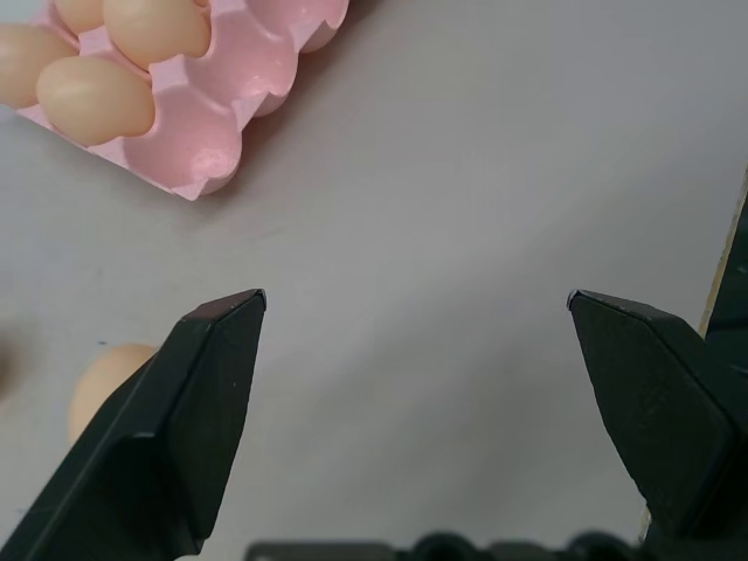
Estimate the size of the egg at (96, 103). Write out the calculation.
Physical span: about 3.5 cm
Edges: (86, 58), (105, 142)
Apparent span = sqrt((105 - 86)^2 + (142 - 58)^2) = 86 px
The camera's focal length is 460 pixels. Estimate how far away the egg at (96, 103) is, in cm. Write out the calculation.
Depth = focal length * physical span / apparent span = 460 * 3.5 / 86 = 18.7 cm
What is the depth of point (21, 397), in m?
0.18
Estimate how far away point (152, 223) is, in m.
0.20
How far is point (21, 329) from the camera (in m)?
0.19
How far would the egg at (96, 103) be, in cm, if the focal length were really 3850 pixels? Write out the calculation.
Depth = focal length * physical span / apparent span = 3850 * 3.5 / 86 = 156.7 cm
